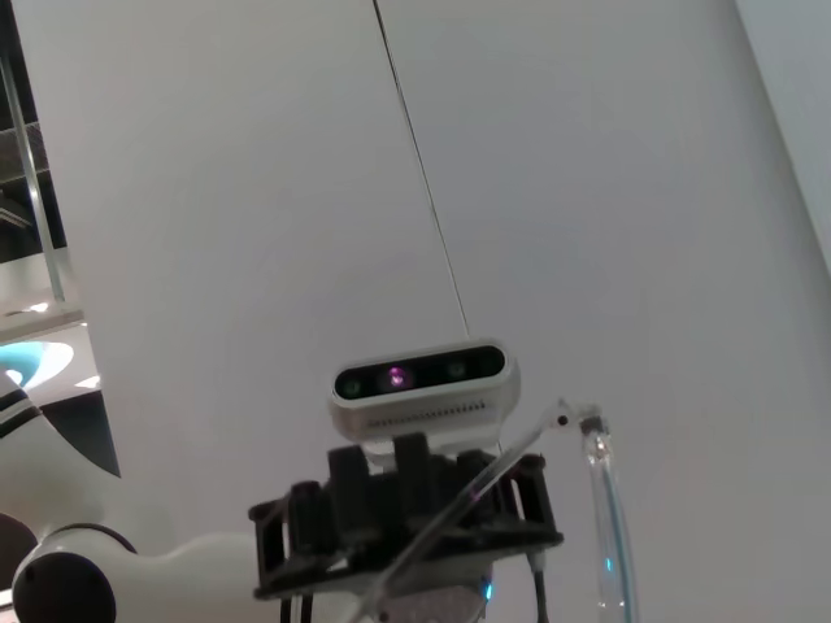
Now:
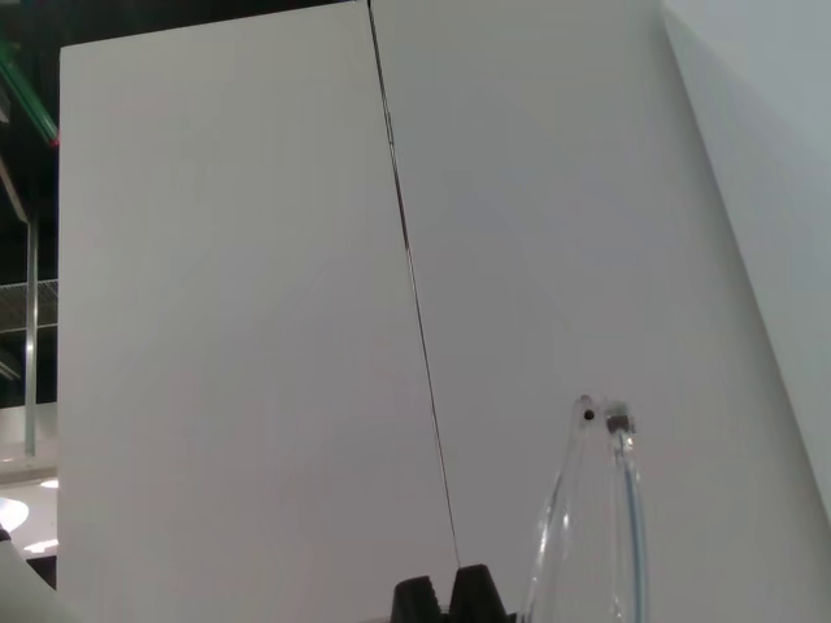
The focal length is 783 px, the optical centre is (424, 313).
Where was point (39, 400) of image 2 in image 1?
[55, 245]
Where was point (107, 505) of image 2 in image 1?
[139, 346]
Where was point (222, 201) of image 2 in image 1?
[188, 27]
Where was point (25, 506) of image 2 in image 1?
[68, 347]
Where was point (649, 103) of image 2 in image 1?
out of view
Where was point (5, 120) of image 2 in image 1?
out of view
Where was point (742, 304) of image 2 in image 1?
[739, 68]
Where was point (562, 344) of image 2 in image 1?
[557, 136]
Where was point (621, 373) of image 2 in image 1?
[618, 158]
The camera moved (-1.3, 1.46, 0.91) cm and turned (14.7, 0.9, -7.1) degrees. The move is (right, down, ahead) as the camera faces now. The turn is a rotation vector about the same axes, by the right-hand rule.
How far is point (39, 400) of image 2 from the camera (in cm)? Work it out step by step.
Same point in image 1: (55, 245)
Lens distortion: small
With the camera's turn undone = (55, 245) rotated by (-14.7, -0.9, 7.1) degrees = (37, 400)
Shift in x = 37 - 39 = -2 px, too small to triangulate
Estimated depth ≈ 476.1 cm
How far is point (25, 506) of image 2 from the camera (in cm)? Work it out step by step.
Same point in image 1: (68, 347)
Lens distortion: small
With the camera's turn undone = (68, 347) rotated by (-14.7, -0.9, 7.1) degrees = (25, 507)
Shift in y = 507 - 506 = 1 px, too small to triangulate
Estimated depth ≈ 446.0 cm
